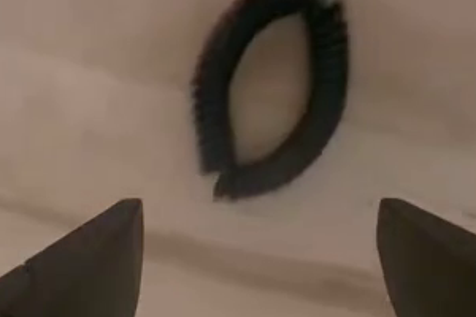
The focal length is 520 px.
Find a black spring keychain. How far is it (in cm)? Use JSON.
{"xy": [270, 87], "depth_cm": 15.5}
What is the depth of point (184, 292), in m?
0.18
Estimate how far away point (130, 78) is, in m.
0.16
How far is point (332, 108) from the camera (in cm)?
15.1
